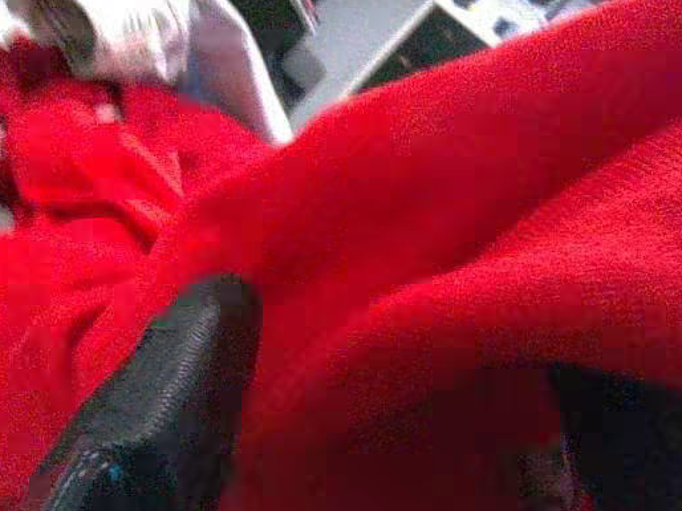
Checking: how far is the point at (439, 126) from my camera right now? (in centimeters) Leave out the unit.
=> 8.7
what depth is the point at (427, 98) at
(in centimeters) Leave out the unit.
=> 8.8
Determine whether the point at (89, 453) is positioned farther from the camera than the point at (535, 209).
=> no
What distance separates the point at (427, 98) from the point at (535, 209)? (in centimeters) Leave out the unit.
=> 2.5
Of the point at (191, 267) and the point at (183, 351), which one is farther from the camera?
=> point at (191, 267)
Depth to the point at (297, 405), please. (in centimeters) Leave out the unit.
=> 8.6
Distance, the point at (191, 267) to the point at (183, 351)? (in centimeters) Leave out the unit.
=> 4.2
